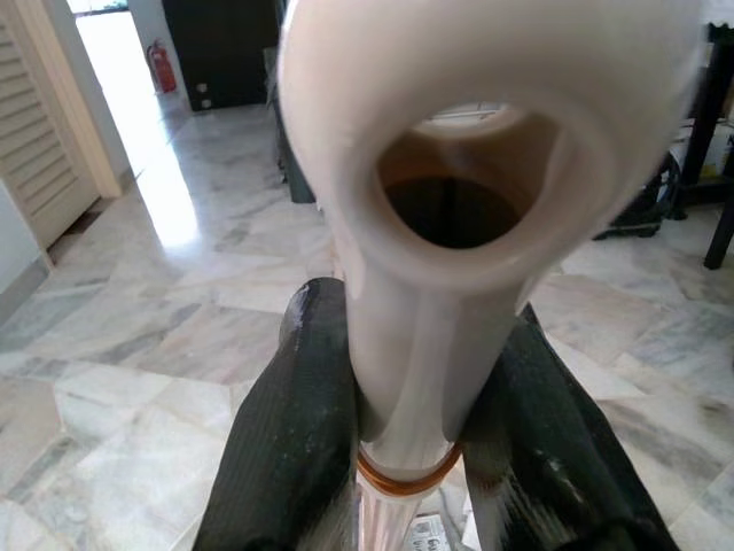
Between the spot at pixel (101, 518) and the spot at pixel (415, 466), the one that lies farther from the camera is the spot at pixel (101, 518).
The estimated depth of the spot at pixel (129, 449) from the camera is 102.5 centimetres.
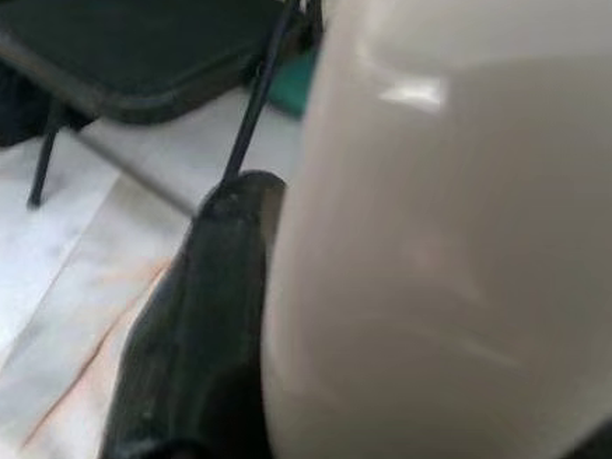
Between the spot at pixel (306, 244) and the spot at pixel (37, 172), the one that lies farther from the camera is the spot at pixel (37, 172).
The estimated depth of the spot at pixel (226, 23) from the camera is 77.4 centimetres.
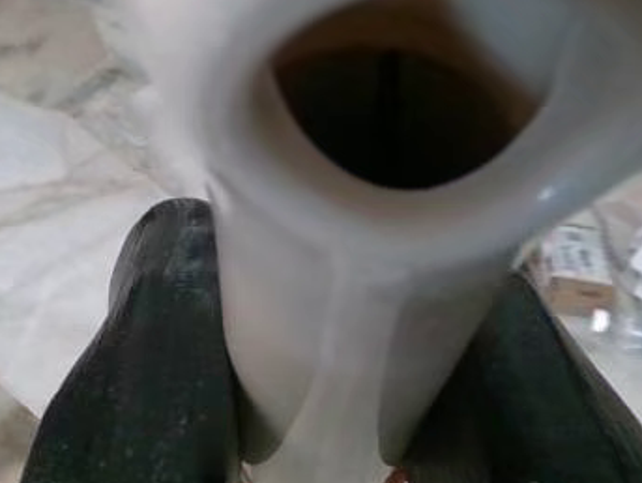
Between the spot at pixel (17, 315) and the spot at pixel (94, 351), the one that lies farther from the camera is the spot at pixel (17, 315).
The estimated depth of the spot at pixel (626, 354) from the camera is 96.7 centimetres.
